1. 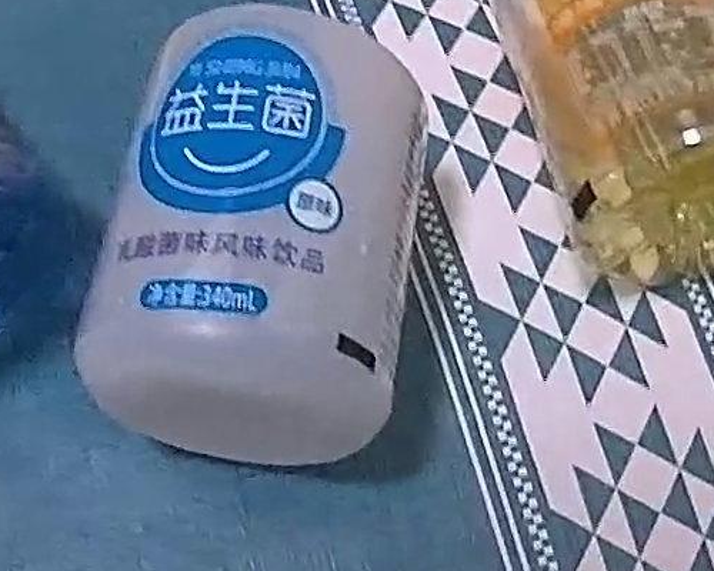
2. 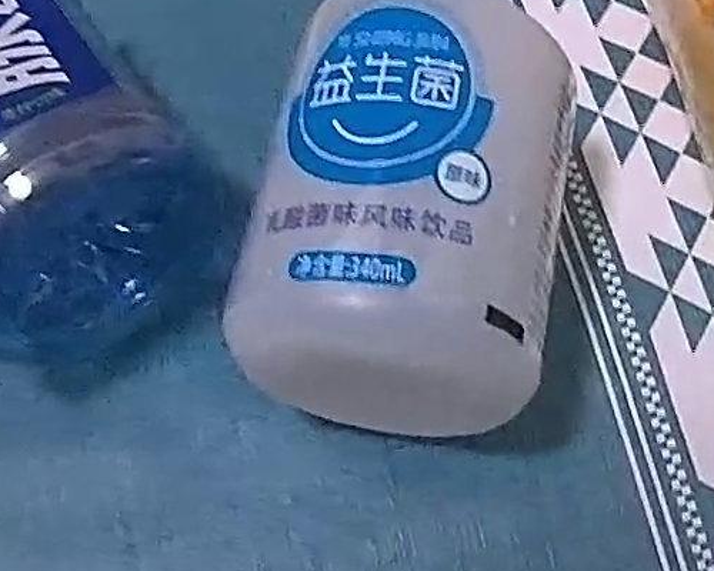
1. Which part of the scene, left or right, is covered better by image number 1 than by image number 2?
Right.
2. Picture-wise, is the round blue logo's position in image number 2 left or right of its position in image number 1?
Right.
